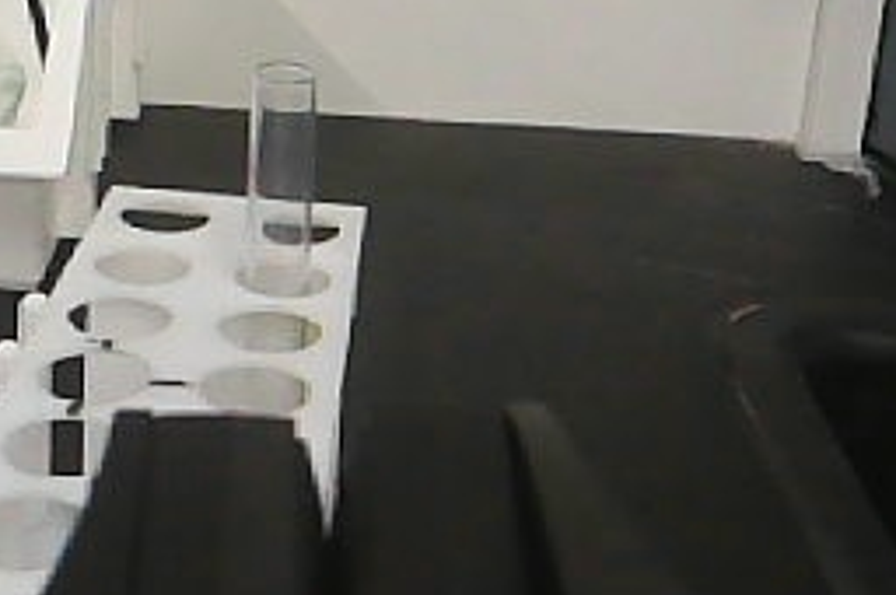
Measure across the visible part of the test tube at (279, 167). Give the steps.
Physical span ≈ 5.6 cm
Edges: (274, 295), (284, 61)
Span in the image = √((284 − 274)² + (295 − 61)²) = 234 px
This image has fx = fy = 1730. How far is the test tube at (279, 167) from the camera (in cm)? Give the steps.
Distance = focal length × physical span ÷ span in the image = 1730 × 5.6 ÷ 234 = 41.4 cm
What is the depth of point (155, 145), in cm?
76.7
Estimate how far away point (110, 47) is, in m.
0.680
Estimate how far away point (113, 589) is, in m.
0.092
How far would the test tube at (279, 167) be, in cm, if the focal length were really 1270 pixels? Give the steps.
Distance = focal length × physical span ÷ span in the image = 1270 × 5.6 ÷ 234 = 30.4 cm
